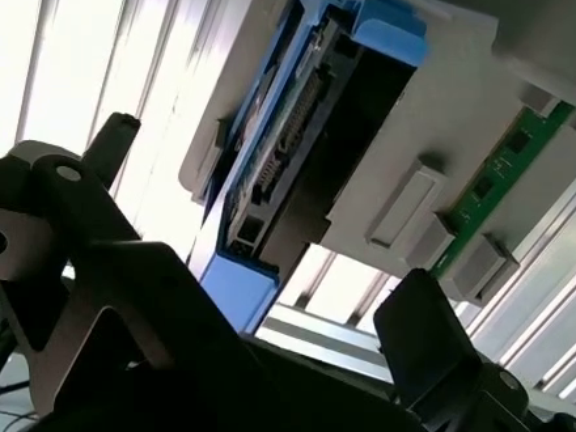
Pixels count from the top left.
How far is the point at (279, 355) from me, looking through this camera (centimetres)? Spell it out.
nine centimetres

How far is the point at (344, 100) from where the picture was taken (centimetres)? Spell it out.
thirteen centimetres

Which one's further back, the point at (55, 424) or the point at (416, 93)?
the point at (416, 93)

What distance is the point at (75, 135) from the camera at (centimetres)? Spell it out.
twenty-nine centimetres

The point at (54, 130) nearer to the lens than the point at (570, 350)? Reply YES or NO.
YES

